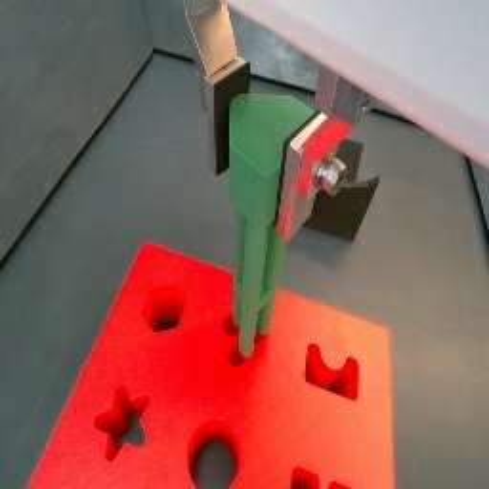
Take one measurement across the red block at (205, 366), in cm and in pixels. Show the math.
True size ≈ 23.7 cm
Edges: (85, 366), (390, 366)
Size in pixels = 390 − 85 = 305 px
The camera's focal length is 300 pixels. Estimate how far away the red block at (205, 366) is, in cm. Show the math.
Depth = focal length × true size / size in pixels = 300 × 23.7 / 305 = 23.3 cm
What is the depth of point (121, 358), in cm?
22.6
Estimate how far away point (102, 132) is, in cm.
42.6
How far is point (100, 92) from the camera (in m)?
0.43
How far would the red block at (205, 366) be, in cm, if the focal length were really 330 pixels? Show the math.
Depth = focal length × true size / size in pixels = 330 × 23.7 / 305 = 25.6 cm
